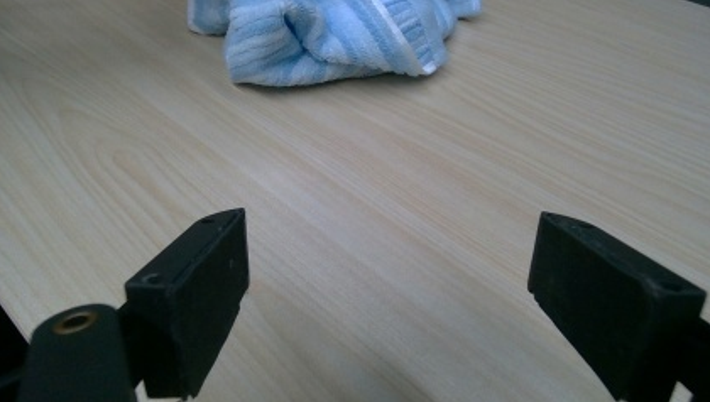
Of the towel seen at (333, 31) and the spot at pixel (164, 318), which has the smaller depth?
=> the spot at pixel (164, 318)
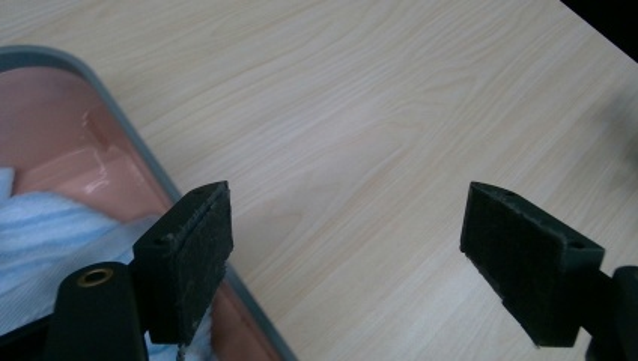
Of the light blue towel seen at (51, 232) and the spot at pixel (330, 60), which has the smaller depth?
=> the light blue towel seen at (51, 232)
